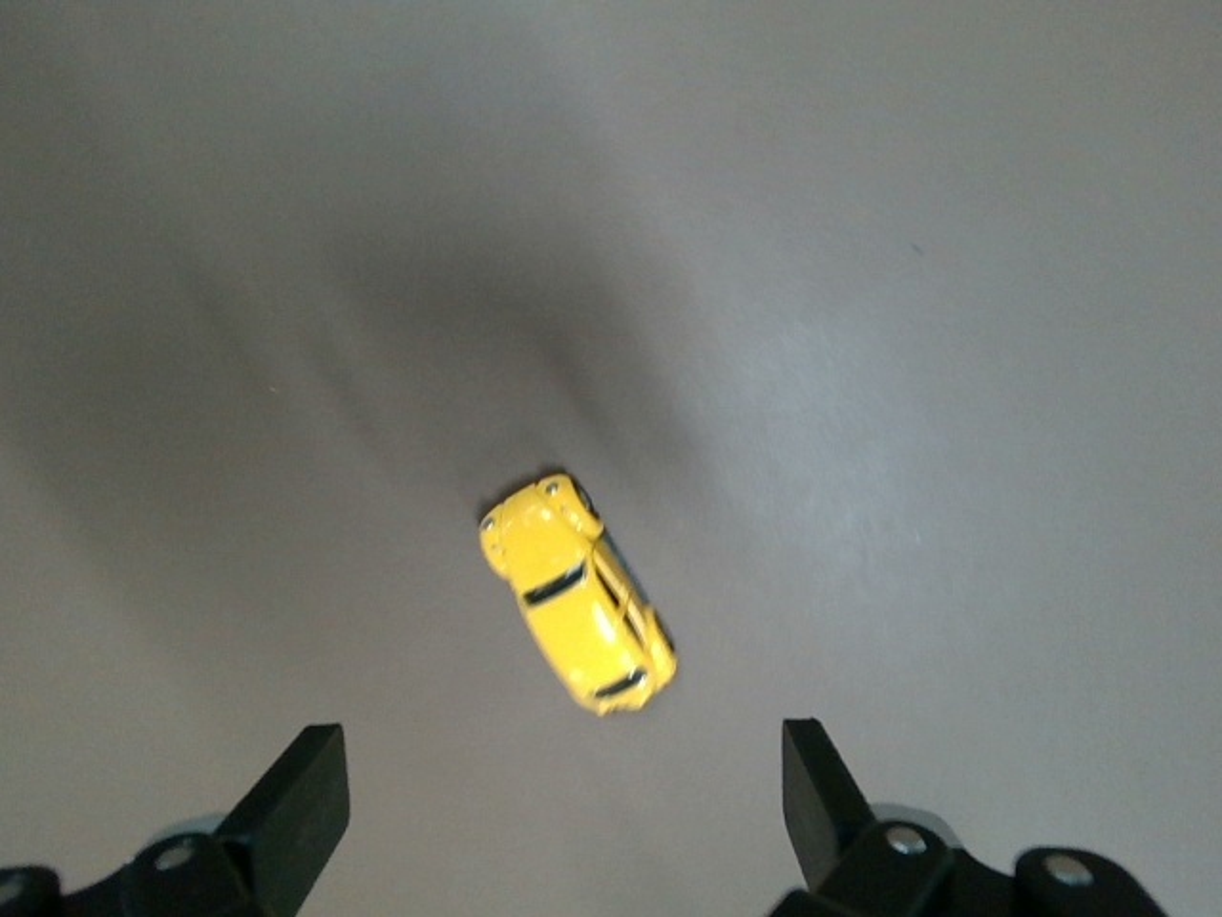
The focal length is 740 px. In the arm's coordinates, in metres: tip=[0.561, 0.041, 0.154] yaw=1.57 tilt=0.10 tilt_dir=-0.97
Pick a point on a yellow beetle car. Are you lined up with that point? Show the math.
Yellow beetle car: pixel (545, 543)
Spot straight below the gripper: (612, 555)
Offset right in the picture ~ -0.024 m
Offset up in the picture ~ 0.009 m
Picture right, in the arm's axes = (cos(yaw), sin(yaw)) = (cos(1.57), sin(1.57)) = (0.001, 1.000)
Picture up, in the arm's axes = (-sin(yaw), cos(yaw)) = (-1.000, 0.001)
Move = offset right * picture right + offset up * picture up = -0.024 * (0.001, 1.000) + 0.009 * (-1.000, 0.001) = (-0.009, -0.024) m
Target = tip + move = (0.561, 0.041) + (-0.009, -0.024) = (0.552, 0.017) m
Length of the move = sqrt((-0.009)**2 + (-0.024)**2) = 0.026 m
Lined up (within 0.02 m)? 0.026 >= 0.02, so no
